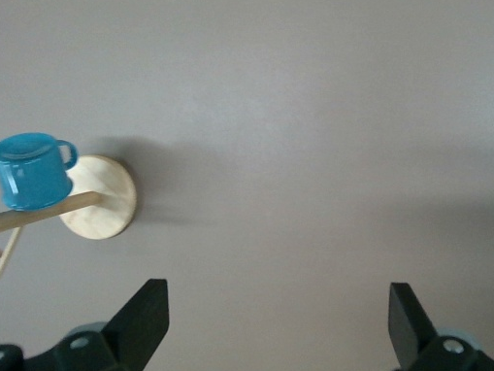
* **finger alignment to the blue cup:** Left: 29.4 cm; up: 3.4 cm.
